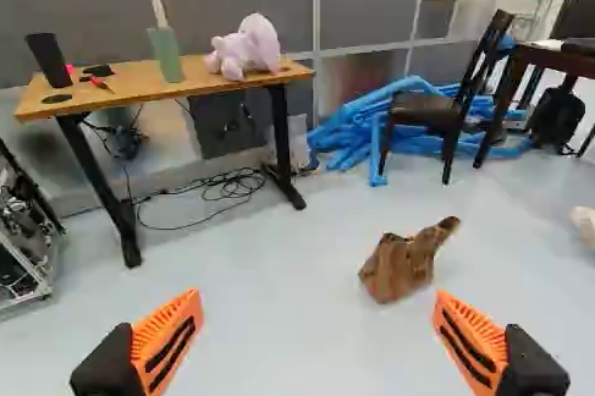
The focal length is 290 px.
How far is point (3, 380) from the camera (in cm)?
94.4
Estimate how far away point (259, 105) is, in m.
1.827
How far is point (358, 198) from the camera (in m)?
1.778
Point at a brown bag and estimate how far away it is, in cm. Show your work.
Pixel: (400, 265)
Edge pixels: (363, 282), (450, 235)
Size in the image = √((450 − 363)² + (282 − 235)²) = 99 px
Physical size ≈ 39.6 cm
Depth = focal length × physical size ÷ size in the image = 290 × 39.6 ÷ 99 = 116.0 cm
